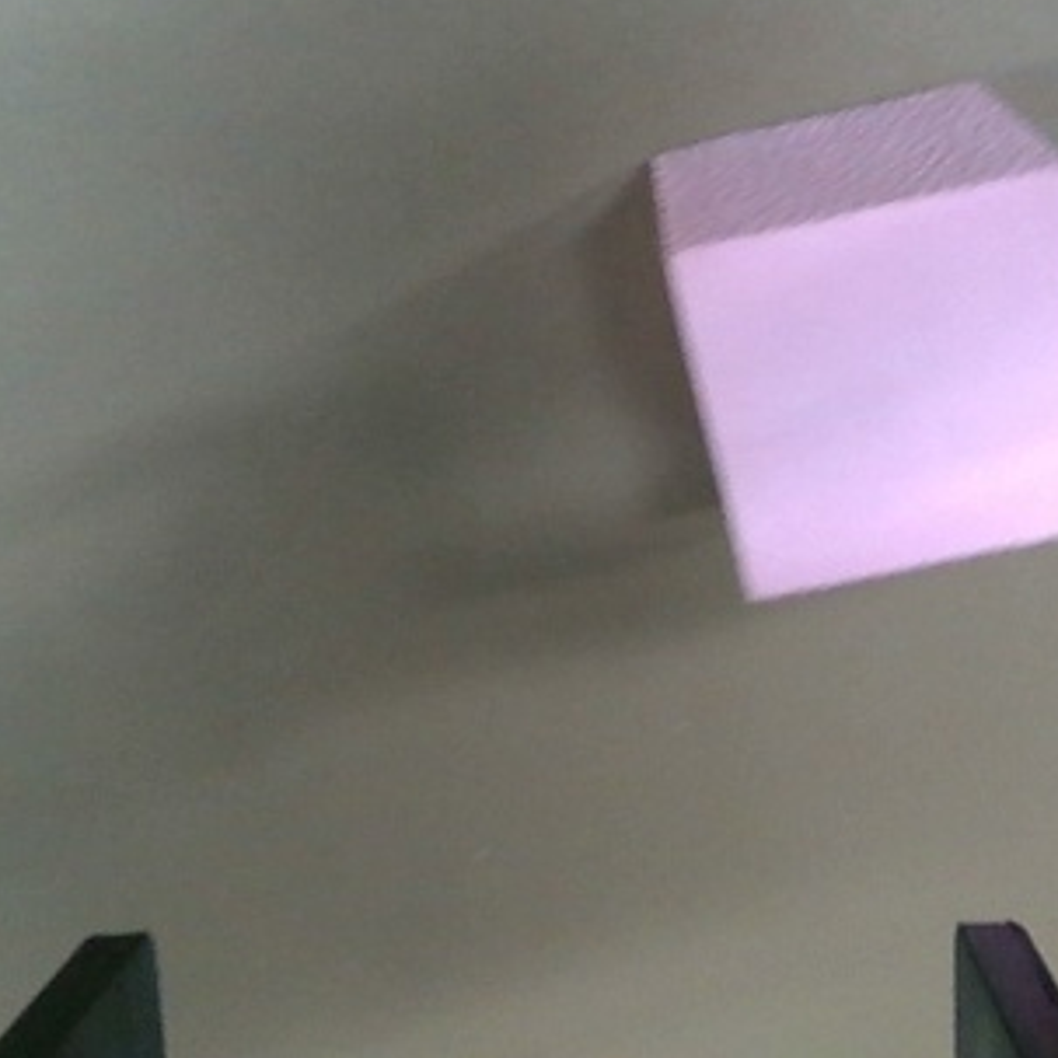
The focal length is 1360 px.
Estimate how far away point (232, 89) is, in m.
0.24
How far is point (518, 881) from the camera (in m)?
0.32
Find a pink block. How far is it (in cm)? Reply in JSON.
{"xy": [871, 263], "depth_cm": 20.0}
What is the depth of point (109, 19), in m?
0.23
